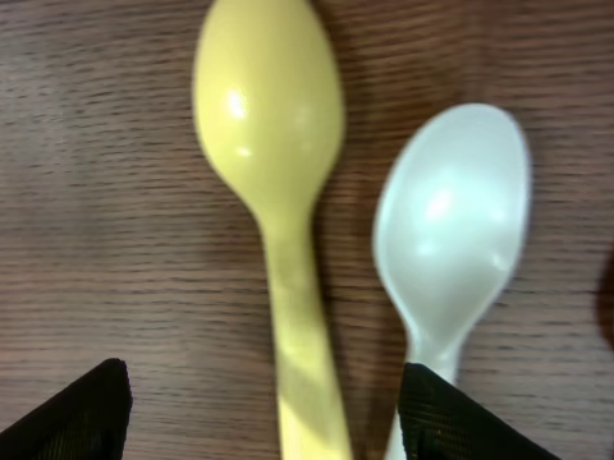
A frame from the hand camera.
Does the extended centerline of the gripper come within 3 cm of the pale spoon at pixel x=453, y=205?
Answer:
No
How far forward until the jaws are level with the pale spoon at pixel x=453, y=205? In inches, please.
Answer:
0.6 in
